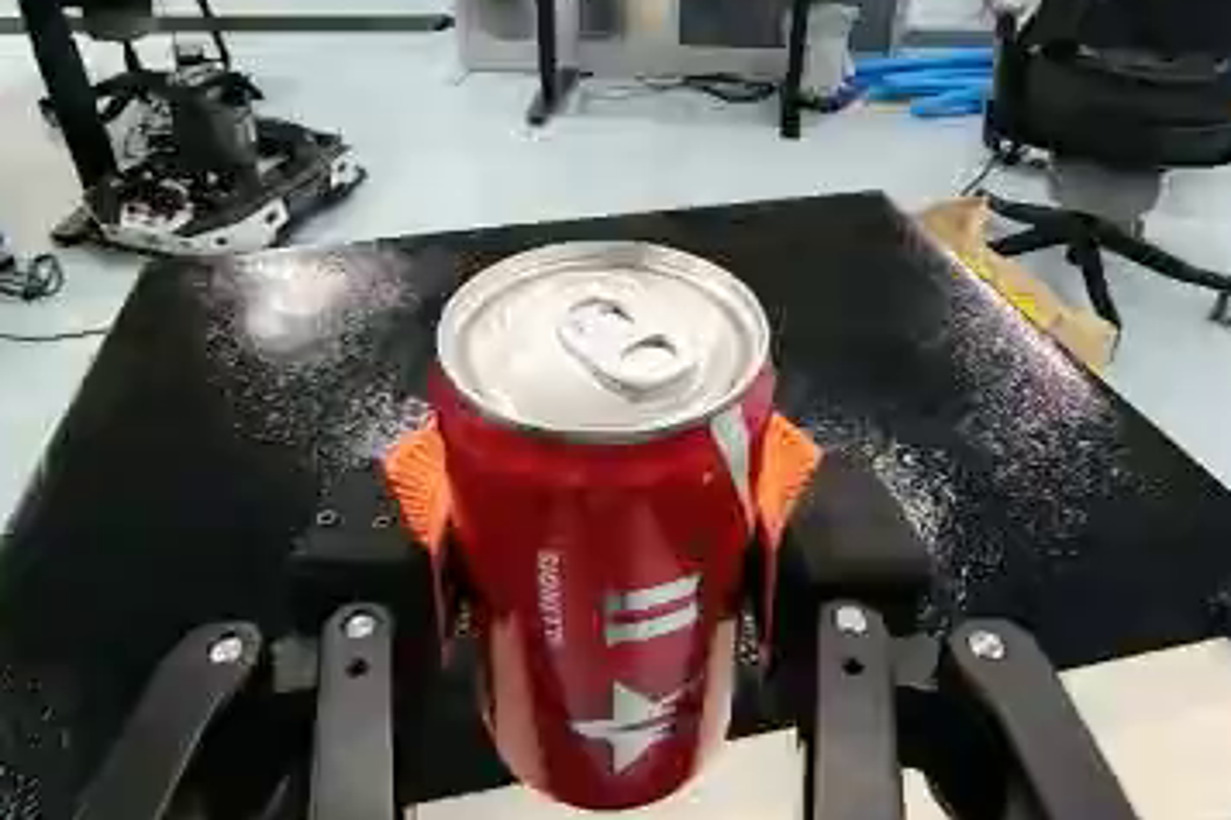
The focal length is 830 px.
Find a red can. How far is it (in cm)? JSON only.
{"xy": [608, 615], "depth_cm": 13.7}
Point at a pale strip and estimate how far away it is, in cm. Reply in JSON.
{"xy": [1184, 745], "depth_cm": 23.7}
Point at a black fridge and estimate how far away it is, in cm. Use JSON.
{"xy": [274, 411], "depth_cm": 35.9}
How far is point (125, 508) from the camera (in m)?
0.312
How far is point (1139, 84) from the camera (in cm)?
165.8
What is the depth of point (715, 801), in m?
0.223
